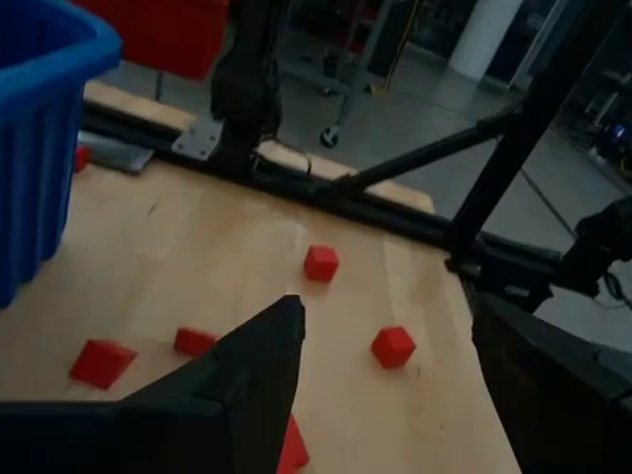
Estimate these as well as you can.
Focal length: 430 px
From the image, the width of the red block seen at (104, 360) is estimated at 1.3 in.
